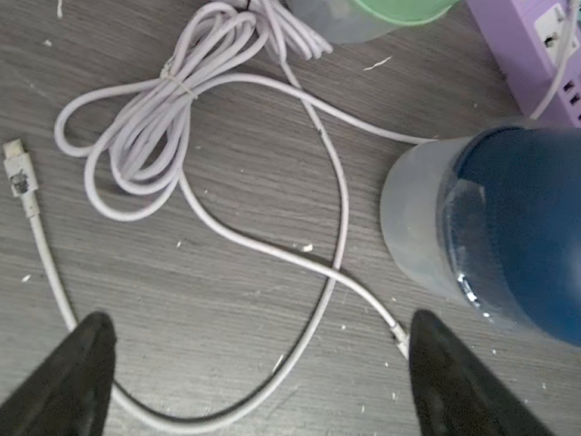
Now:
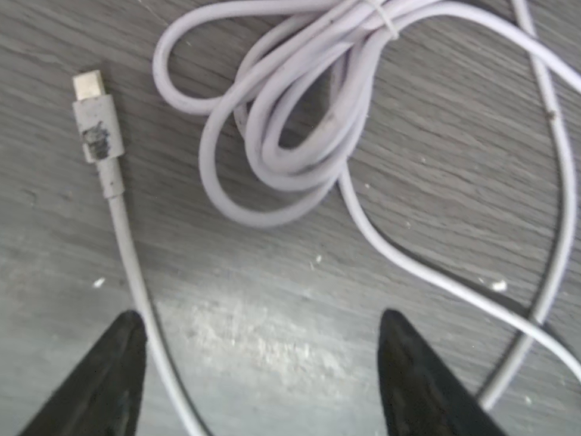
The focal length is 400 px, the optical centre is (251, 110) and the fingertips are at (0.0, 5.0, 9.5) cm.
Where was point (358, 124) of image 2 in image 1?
[183, 148]
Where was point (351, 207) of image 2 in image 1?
[192, 203]
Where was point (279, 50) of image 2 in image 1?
[126, 112]
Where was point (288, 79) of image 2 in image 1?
[133, 128]
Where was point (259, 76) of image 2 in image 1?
[115, 129]
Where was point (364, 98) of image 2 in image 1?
[181, 133]
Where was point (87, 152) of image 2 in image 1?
[13, 190]
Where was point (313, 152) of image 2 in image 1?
[157, 168]
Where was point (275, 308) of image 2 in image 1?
[151, 282]
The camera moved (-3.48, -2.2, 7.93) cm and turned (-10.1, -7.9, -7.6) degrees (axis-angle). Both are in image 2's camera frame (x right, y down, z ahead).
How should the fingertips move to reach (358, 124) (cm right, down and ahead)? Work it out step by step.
Same point in image 1: (183, 148)
Lens distortion: small
Corrected for the turn = (183, 148) rotated by (10.1, 7.9, 7.6) degrees = (239, 72)
Disparity in x = 239 - 358 = -119 px
Pixels from centre = 239 - 251 = -12 px
Depth = (focal length × move right - pixels from centre × move ahead) / disparity = (400 × (-3.48) - (-12) × 7.93) / (-119) = (-1392 - (-95.16)) / (-119) = -1296.84 / (-119) = 10.9 cm
Right of the camera = (x - centre x) × depth / focal length = (358 - 251) × 10.9 / 400 = 2.9 cm
Down from the camera = (y - centre y) × depth / focal length = (124 - 110) × 10.9 / 400 = 0.4 cm
From the fingertips = (right, down, depth) - fingertips = (2.9, 0.4, 10.9) - (0.0, 5.0, 9.5) = (2.9, -4.6, 1.4) cm
Would closing now pinch that exact spot? no
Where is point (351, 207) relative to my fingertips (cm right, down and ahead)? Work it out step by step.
Same point in image 1: (192, 203)
Lens distortion: small
Corrected for the turn = (192, 203) rotated by (10.1, 7.9, 7.6) degrees = (242, 126)
Disparity in x = 242 - 351 = -109 px
Pixels from centre = 242 - 251 = -9 px
Depth = (focal length × move right - pixels from centre × move ahead) / disparity = (400 × (-3.48) - (-9) × 7.93) / (-109) = (-1392 - (-71.37)) / (-109) = -1320.63 / (-109) = 12.1 cm
Right of the camera ≈ 3.0 cm
Down from the camera ≈ 2.7 cm
From the fingertips = (right, down, depth) - fingertips = (3.0, 2.7, 12.1) - (0.0, 5.0, 9.5) = (3.0, -2.3, 2.6) cm
Would closing now pinch that exact spot? no
